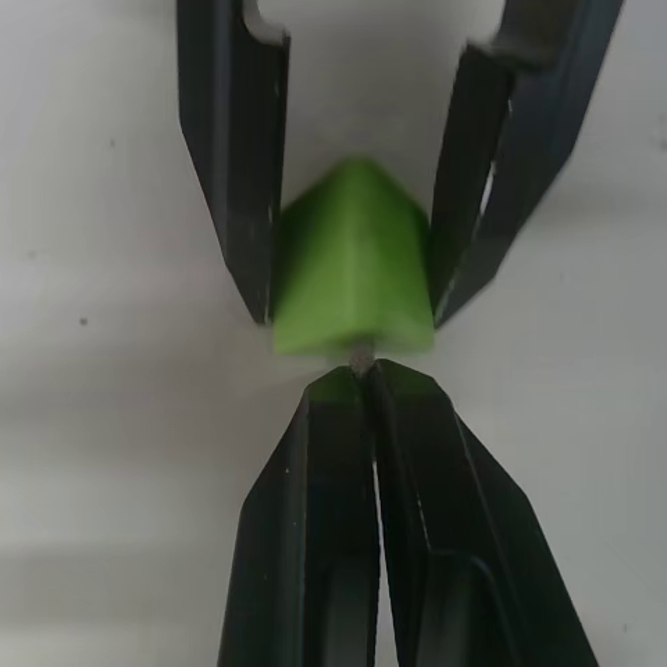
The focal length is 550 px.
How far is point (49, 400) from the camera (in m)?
0.103
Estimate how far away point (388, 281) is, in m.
0.088
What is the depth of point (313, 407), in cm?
7.6
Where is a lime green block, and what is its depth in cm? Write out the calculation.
Pixel: (353, 235)
Opposite edges: (349, 160), (353, 344)
Apparent size = sqrt((353 - 349)^2 + (344 - 160)^2) = 184 px
Physical size ≈ 2.9 cm
Distance from the camera = focal length * physical size / apparent size = 550 * 2.9 / 184 = 8.7 cm
